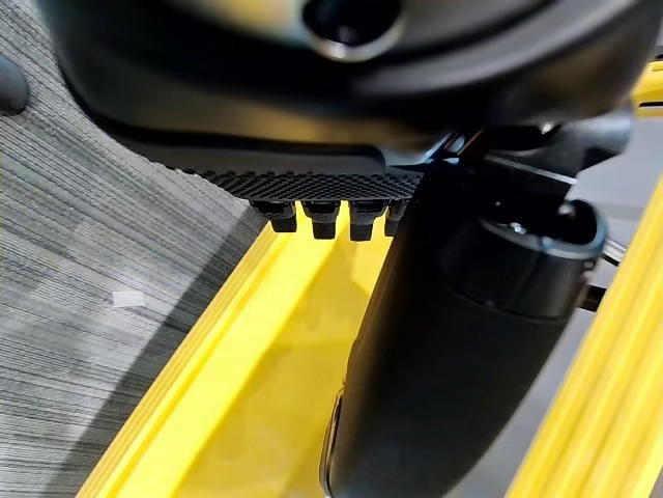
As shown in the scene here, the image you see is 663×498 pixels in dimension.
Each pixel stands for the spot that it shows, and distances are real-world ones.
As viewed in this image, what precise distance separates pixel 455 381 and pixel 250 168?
63 millimetres

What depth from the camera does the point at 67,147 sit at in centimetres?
42.0

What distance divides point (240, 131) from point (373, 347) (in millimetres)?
54

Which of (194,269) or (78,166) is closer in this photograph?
(78,166)

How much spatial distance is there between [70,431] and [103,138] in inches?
18.41

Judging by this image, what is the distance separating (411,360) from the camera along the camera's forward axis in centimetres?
6.9

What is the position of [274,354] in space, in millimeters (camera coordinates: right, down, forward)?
(-109, 139, 468)

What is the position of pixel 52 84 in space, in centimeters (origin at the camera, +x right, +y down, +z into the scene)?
(-38.2, -22.9, 39.5)

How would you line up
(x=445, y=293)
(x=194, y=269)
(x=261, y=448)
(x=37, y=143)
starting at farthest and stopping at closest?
(x=194, y=269)
(x=261, y=448)
(x=37, y=143)
(x=445, y=293)

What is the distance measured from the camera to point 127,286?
50.8 centimetres

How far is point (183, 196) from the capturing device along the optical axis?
531 mm

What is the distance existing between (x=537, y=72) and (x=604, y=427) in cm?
21.9

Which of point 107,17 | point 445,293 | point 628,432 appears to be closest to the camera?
point 107,17

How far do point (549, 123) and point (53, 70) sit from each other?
1.908 feet

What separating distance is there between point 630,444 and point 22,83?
0.670 m

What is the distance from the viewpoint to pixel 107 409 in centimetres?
53.4

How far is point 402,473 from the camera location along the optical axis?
0.278ft

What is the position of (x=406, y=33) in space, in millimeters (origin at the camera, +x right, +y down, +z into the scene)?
(8, -29, 40)

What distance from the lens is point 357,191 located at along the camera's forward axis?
8.7cm

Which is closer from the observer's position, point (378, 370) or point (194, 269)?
point (378, 370)

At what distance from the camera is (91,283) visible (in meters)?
0.475

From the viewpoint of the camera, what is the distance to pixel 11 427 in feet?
1.468

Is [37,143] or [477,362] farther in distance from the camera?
[37,143]
